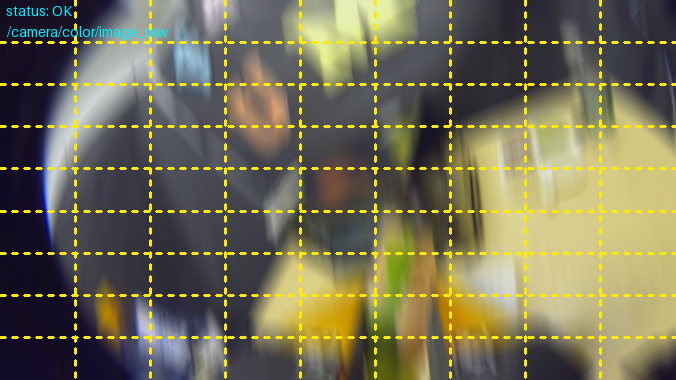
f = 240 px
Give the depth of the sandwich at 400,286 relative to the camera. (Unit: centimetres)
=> ~10.9 centimeters
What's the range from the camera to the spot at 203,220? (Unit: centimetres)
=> ~99.7 centimeters
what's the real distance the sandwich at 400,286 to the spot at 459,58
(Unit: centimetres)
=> ~60.1 centimeters
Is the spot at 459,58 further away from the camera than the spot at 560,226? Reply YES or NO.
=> YES
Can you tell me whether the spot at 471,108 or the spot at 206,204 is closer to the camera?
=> the spot at 471,108
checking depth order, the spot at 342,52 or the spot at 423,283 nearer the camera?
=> the spot at 423,283
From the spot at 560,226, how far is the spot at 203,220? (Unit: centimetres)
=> ~124.0 centimeters
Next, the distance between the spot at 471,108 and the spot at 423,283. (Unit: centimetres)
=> ~60.5 centimeters
